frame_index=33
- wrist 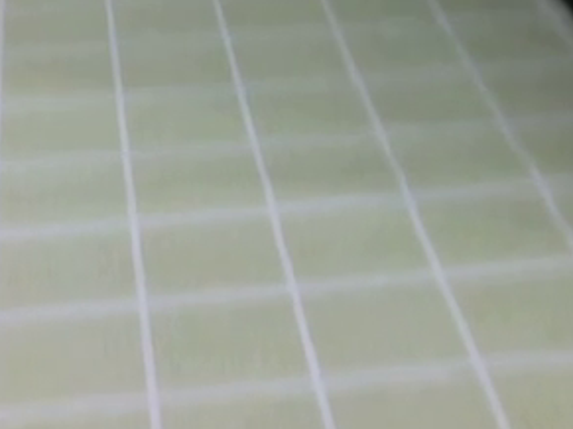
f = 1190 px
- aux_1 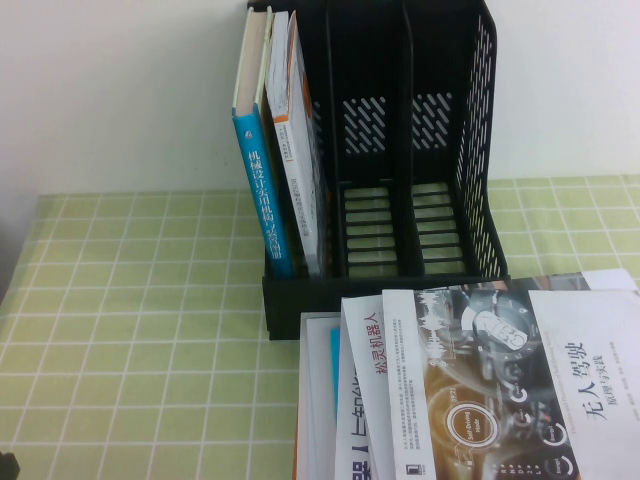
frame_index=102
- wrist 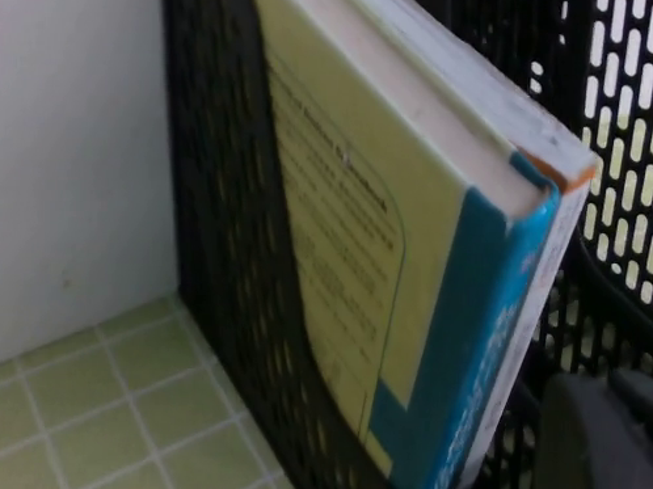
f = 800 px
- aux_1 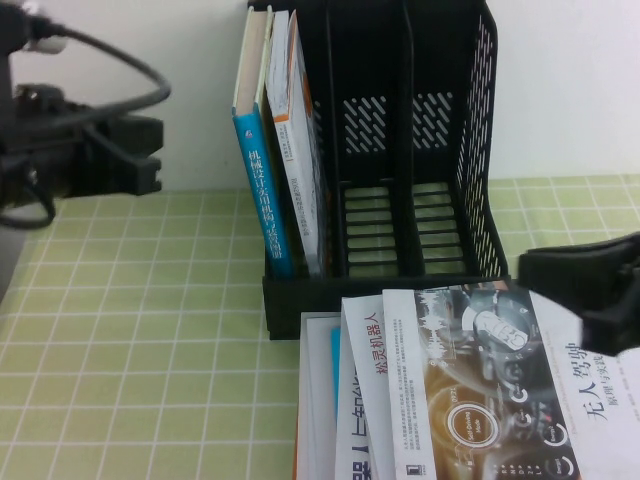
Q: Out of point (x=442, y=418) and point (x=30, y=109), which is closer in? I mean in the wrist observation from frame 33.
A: Point (x=442, y=418) is closer to the camera.
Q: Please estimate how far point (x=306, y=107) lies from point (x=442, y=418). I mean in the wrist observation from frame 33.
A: About 16.6 centimeters apart.
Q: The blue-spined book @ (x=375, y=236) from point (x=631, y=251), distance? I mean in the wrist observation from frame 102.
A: It's about 29.8 centimeters.
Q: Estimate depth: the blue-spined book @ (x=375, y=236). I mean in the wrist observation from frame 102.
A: Close to 26.5 centimeters.
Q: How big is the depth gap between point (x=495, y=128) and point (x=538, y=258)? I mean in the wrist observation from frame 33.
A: Roughly 6.0 centimeters farther from the camera.
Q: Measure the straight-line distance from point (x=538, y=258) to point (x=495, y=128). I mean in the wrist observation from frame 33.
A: 7.7 centimeters or so.
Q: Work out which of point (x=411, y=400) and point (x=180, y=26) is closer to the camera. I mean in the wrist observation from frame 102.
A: Looks like point (x=411, y=400).
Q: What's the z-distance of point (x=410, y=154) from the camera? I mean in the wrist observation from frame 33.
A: Point (x=410, y=154) sits about 44.7 centimeters away.
